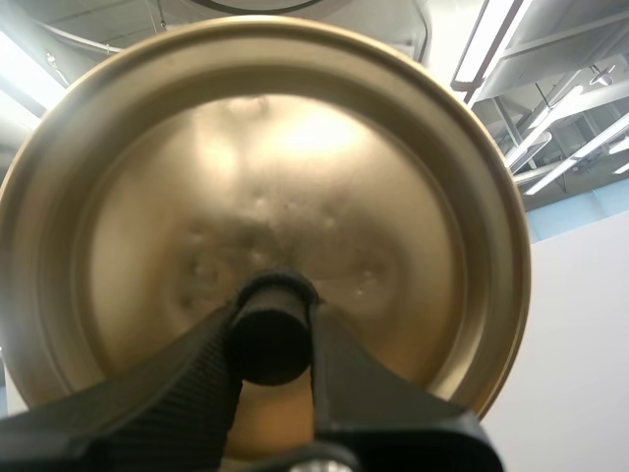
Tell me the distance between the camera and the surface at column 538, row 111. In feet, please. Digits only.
11.3

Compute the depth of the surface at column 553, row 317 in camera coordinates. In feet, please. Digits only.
1.6

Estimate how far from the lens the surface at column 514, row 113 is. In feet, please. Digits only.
11.8

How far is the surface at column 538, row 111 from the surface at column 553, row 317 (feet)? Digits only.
11.9

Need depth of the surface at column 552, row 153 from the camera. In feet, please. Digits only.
14.2

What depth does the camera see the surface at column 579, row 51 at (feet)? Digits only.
8.0

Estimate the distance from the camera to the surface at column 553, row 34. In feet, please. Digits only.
7.2

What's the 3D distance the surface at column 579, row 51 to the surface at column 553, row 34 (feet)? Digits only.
1.3

